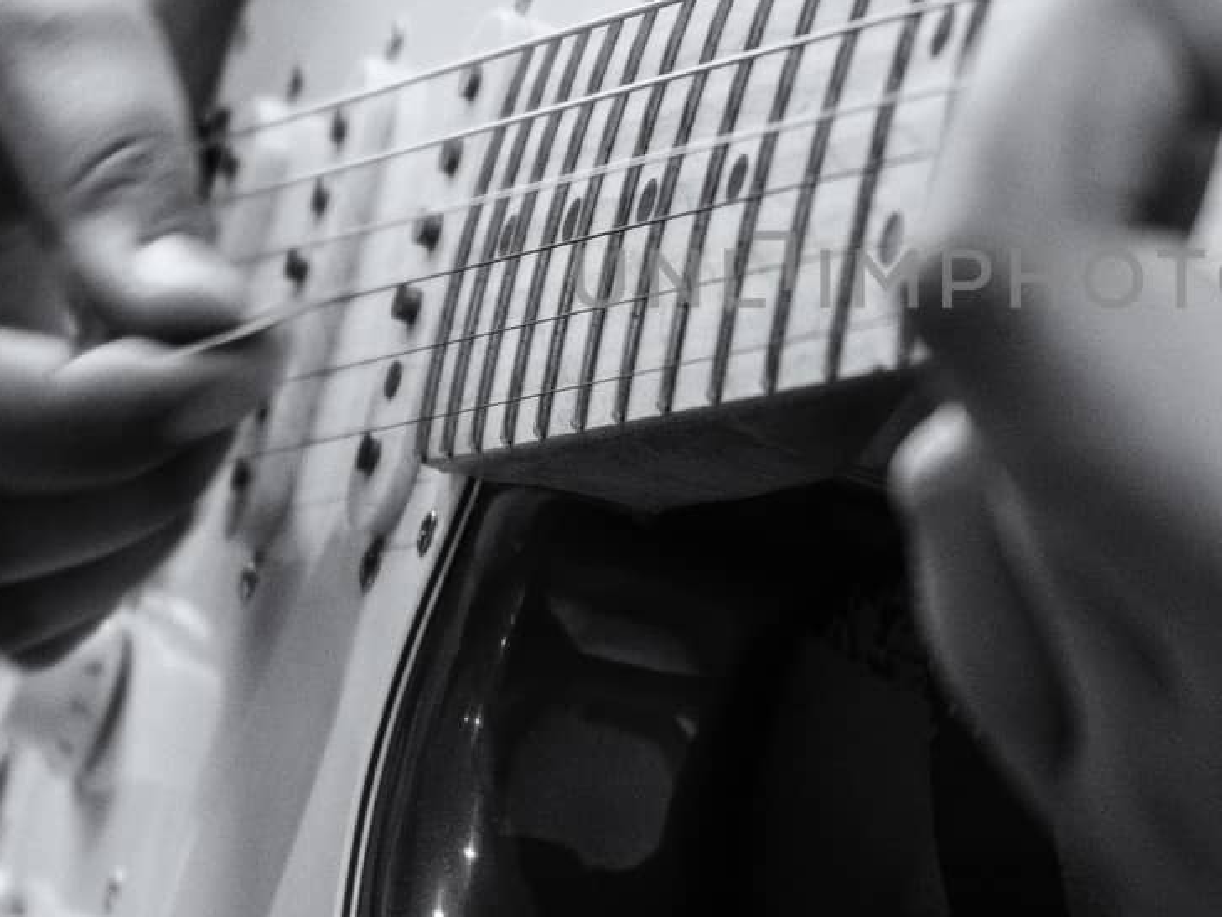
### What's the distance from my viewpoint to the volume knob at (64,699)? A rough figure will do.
The distance from the camera to the volume knob at (64,699) is 0.56 metres.

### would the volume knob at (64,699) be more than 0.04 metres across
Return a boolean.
false

